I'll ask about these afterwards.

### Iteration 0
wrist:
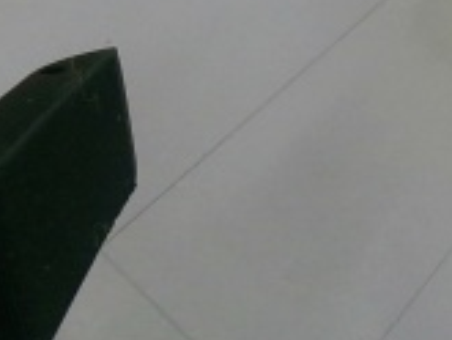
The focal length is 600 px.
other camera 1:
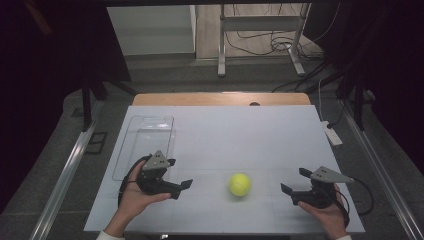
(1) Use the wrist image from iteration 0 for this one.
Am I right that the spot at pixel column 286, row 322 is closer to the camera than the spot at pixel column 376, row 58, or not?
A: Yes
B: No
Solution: A

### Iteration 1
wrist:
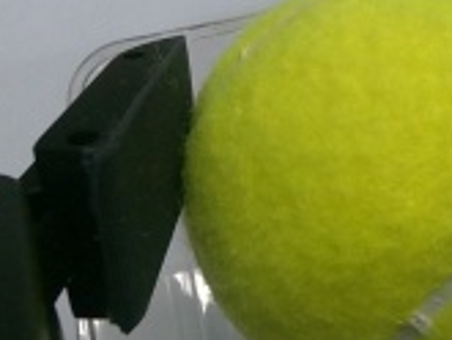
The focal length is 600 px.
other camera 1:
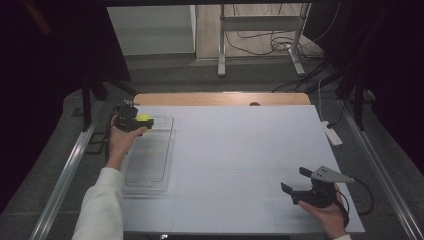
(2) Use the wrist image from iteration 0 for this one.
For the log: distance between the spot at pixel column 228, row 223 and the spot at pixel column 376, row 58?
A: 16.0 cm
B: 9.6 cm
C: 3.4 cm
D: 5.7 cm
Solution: B
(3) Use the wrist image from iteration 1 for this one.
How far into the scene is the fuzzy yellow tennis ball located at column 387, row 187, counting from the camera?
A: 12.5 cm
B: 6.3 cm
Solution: B
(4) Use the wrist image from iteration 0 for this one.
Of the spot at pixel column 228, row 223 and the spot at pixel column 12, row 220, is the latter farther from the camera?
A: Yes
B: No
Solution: B
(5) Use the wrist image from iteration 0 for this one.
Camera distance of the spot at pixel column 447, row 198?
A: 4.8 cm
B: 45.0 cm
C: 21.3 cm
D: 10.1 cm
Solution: C
